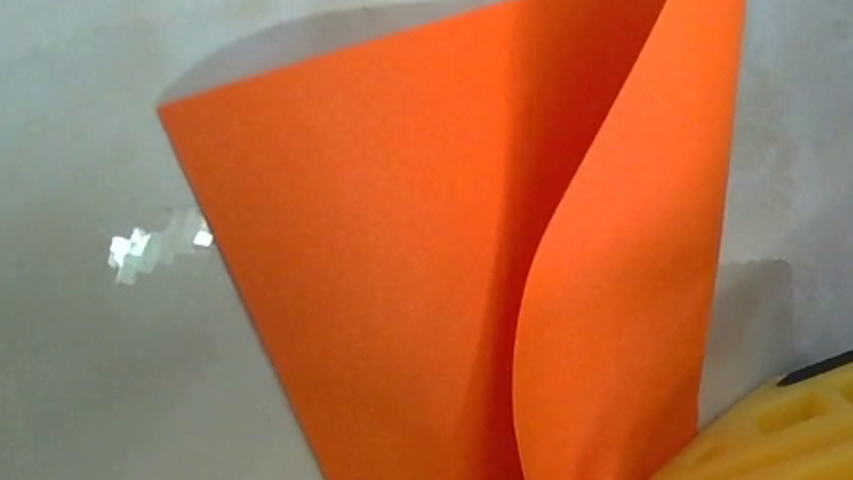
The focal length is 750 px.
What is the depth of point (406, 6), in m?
0.081
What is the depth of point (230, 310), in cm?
7.1
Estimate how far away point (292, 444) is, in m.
0.076
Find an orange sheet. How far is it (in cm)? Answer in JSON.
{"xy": [465, 207], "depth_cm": 8.2}
